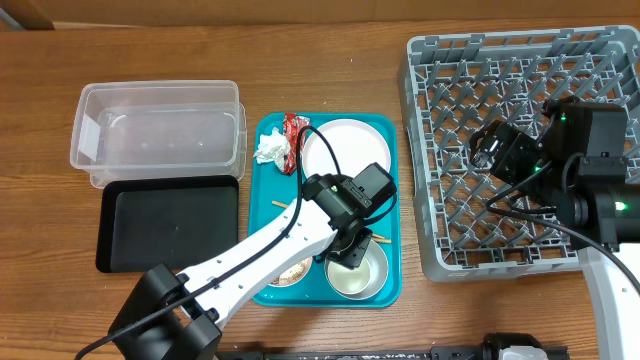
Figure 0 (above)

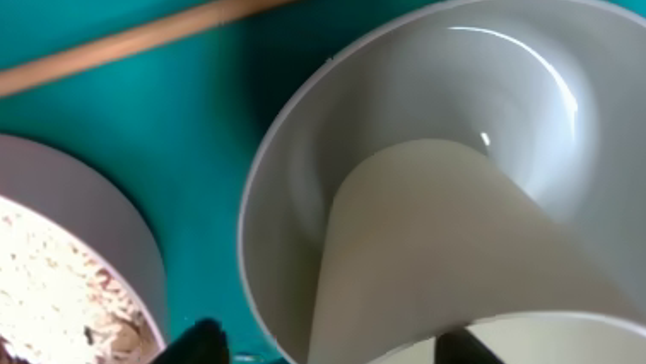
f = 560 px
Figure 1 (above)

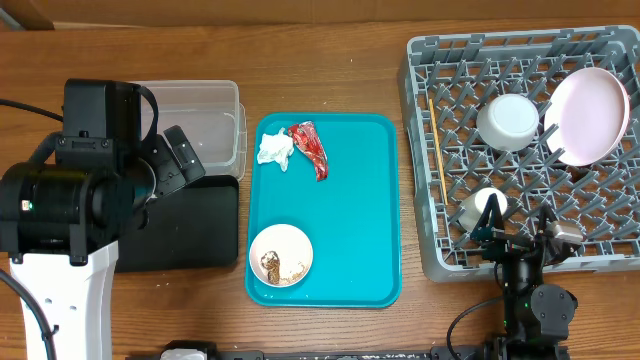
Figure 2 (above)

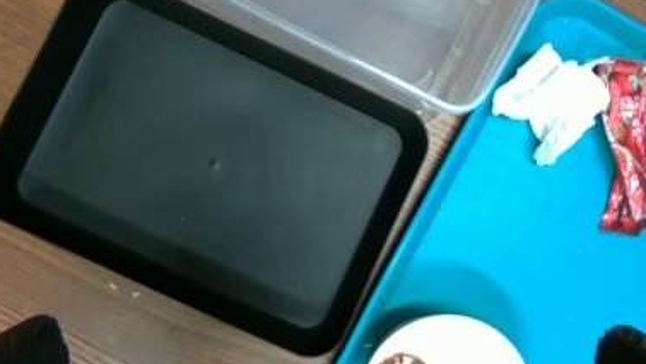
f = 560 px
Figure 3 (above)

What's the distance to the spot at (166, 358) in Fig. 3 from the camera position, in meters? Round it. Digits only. 0.41
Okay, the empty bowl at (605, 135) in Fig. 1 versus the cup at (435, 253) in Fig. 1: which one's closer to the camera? cup
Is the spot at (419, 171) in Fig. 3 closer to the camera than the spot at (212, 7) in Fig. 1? no
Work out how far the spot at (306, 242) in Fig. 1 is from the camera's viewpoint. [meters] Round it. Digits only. 0.17
